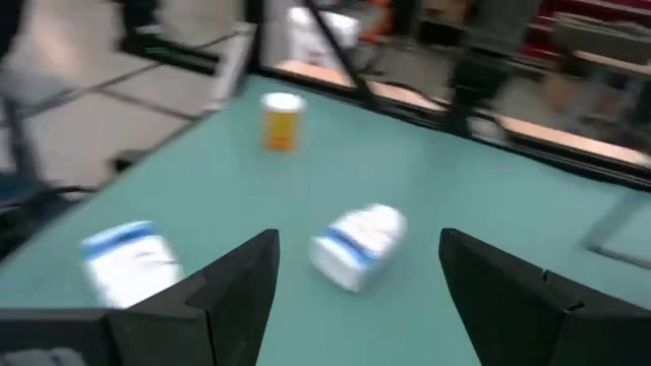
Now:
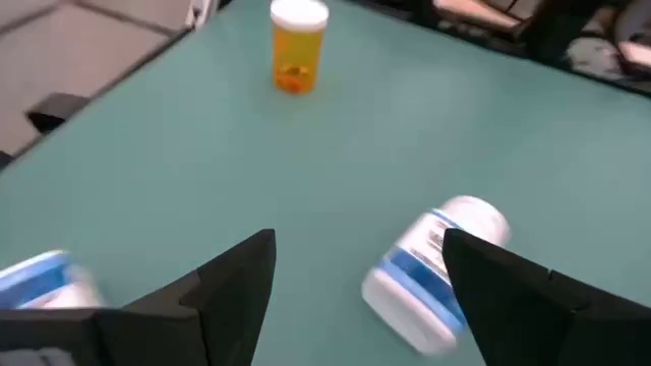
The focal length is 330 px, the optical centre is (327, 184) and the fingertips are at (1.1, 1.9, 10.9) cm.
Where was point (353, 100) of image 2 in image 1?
[320, 156]
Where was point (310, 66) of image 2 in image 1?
[291, 134]
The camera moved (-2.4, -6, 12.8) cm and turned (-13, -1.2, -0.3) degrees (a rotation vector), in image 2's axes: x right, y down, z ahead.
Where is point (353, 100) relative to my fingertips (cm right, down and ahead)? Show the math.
Same point in image 1: (320, 156)
Lens distortion: small
Corrected for the turn = (320, 156) rotated by (13, 1.2, 0.3) degrees = (327, 78)
Disparity in x = 327 − 353 = -26 px
Pixels from centre = 327 − 327 = 0 px
Depth = (focal length × move right − pixels from centre × move ahead) ÷ disparity = (330 × (-2.4) − 0 × 12.8) ÷ (-26) = (-792 − 0) ÷ (-26) = -792 ÷ (-26) = 30.5 cm
Right of the camera = (x − centre x) × depth ÷ focal length = (353 − 327) × 30.5 ÷ 330 = 2.4 cm
Down from the camera = (y − centre y) × depth ÷ focal length = (100 − 184) × 30.5 ÷ 330 = -7.8 cm
From the fingertips = (right, down, depth) − fingertips = (2.4, -7.8, 30.5) − (1.1, 1.9, 10.9) = (1.3, -9.7, 19.6) cm
Would closing now pinch that exact spot? no
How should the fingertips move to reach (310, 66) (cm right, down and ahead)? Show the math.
Same point in image 1: (291, 134)
Lens distortion: small, but there's too little parallax to triangulate reliably
Depth by eye ≈ 27.7 cm
Right of the camera = (x − centre x) × depth ÷ focal length = (310 − 327) × 27.7 ÷ 330 = -1.4 cm
Down from the camera = (y − centre y) × depth ÷ focal length = (66 − 184) × 27.7 ÷ 330 = -9.9 cm
From the fingertips = (right, down, depth) − fingertips = (-1.4, -9.9, 27.7) − (1.1, 1.9, 10.9) = (-2.5, -11.8, 16.8) cm
Would closing now pinch that exact spot? no
